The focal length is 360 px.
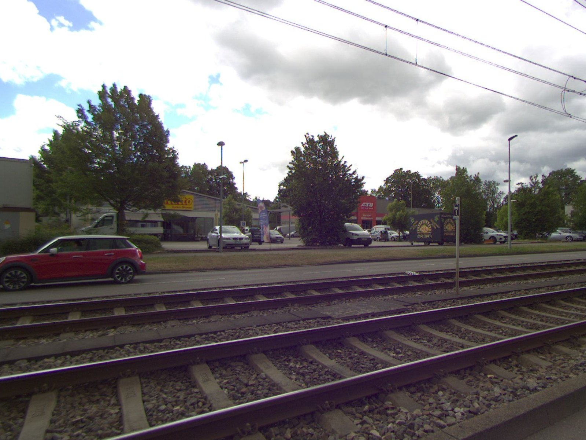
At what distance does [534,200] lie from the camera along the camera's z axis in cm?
4252

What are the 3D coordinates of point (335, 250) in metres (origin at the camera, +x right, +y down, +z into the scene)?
(2.34, 1.59, 19.77)

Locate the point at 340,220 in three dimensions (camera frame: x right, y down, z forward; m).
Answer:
(3.39, 0.01, 25.56)

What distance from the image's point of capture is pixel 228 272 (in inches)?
492

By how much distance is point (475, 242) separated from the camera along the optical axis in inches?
1170

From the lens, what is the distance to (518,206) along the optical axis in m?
40.7

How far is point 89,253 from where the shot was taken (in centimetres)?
1067

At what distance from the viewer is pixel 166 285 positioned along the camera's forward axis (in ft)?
30.3

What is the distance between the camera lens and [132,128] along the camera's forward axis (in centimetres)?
1940

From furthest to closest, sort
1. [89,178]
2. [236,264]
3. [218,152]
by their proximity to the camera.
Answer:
[218,152], [89,178], [236,264]

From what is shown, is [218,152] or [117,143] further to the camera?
[218,152]

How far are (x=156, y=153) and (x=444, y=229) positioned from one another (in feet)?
76.3

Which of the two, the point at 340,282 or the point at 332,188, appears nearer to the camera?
the point at 340,282

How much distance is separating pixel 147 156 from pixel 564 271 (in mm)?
18662

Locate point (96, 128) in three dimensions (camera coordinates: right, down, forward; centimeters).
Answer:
(-956, -427, 1809)

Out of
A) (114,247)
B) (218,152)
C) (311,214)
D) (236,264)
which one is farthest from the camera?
(311,214)

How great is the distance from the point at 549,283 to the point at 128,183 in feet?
59.3

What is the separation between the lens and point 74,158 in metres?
17.3

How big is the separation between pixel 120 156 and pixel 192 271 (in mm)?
8415

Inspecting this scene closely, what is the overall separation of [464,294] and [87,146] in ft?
58.1

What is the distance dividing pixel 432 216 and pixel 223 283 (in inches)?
1019

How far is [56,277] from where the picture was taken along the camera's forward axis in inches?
407
